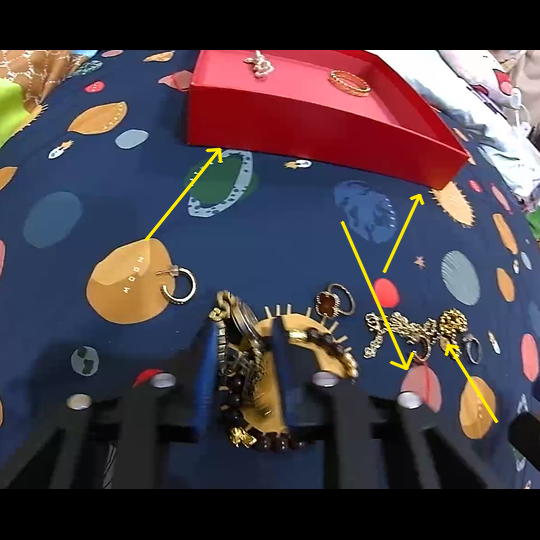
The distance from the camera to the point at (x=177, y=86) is 21.9 centimetres.
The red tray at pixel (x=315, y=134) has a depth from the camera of 18.0 centimetres.
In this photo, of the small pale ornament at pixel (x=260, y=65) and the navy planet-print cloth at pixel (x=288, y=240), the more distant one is the small pale ornament.
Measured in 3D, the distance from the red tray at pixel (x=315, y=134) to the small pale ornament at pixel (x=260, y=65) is 15.8 centimetres.
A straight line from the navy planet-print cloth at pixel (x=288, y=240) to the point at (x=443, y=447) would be 13.3 centimetres long.
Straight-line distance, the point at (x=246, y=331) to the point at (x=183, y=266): 4.8 centimetres.
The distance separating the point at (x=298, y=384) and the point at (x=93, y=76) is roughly 34.4 centimetres.
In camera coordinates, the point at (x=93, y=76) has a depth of 21.2 centimetres.
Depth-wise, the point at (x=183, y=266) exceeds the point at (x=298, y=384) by 5.9 centimetres.
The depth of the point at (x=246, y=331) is 12.5 centimetres.
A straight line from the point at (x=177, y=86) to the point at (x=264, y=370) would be 25.5 centimetres long.
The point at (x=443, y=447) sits 5.1 centimetres from the camera.
